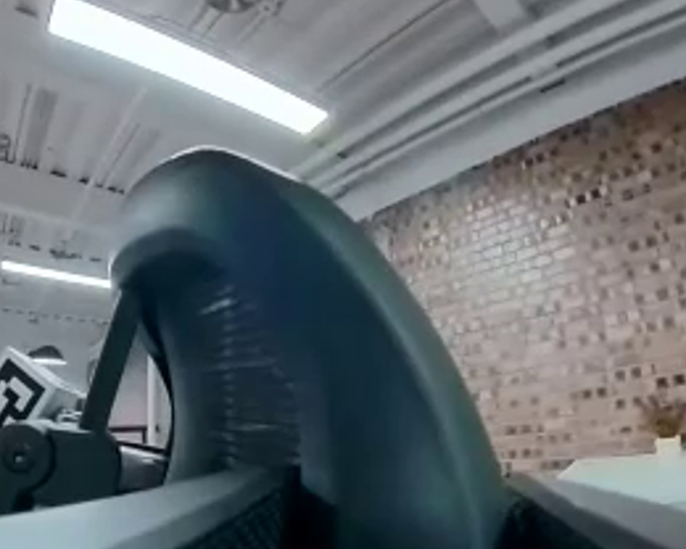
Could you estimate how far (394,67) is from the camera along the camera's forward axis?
8.056 feet

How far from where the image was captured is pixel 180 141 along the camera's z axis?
2875 mm

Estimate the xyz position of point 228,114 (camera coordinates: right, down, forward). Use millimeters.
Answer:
(-818, -1106, 2679)

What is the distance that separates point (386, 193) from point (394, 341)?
2.978m

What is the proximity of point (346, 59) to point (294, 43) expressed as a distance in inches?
13.81

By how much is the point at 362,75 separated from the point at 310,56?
1.225ft

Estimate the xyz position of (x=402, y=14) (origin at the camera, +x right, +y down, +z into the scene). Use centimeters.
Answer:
(31.1, -154.5, 210.1)

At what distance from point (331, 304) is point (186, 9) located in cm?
258.6

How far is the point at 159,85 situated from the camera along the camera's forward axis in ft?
7.777

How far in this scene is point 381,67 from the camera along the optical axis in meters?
2.459

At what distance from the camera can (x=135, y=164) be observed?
308.9 centimetres

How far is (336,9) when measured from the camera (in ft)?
6.794

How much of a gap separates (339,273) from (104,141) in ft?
11.282

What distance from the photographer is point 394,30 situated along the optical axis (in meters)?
2.211

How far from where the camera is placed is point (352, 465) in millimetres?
86

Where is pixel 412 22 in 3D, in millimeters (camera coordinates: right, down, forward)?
(383, -1533, 2154)

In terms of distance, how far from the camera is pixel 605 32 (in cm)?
169.7

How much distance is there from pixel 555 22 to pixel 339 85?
1435 millimetres
